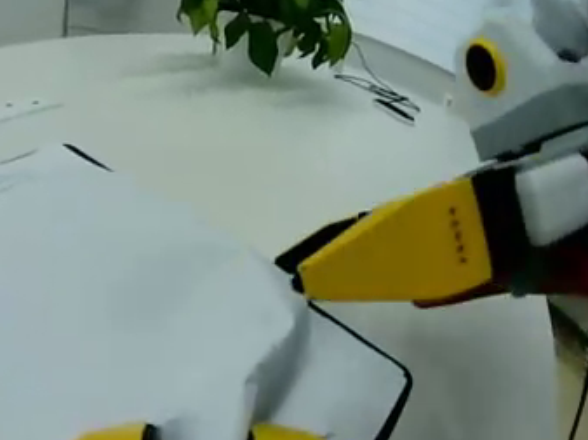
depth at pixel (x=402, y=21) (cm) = 194.5
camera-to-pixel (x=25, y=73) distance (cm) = 44.7
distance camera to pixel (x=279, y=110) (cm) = 53.2
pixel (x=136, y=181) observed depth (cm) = 25.3
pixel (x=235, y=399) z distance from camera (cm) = 11.7
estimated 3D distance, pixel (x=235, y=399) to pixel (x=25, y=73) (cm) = 60.8
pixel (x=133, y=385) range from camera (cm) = 11.5
